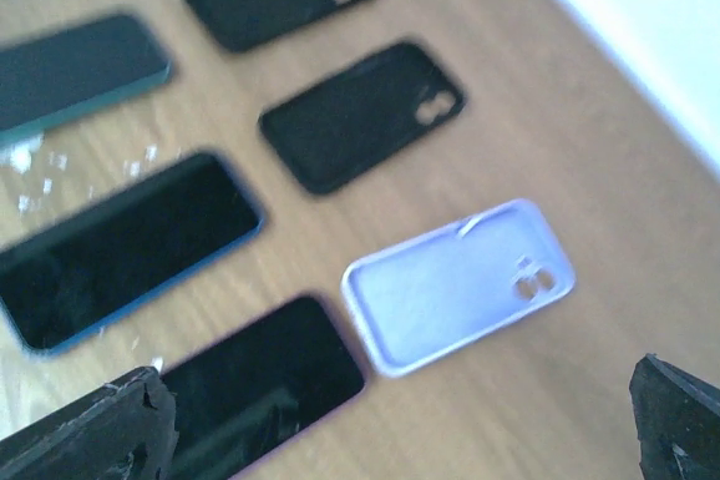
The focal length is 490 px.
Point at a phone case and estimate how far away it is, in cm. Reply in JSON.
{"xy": [336, 130], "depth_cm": 35.0}
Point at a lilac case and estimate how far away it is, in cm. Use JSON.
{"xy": [439, 291], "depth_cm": 32.6}
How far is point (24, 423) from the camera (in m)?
0.255
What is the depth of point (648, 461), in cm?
8.9
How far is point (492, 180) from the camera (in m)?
0.370
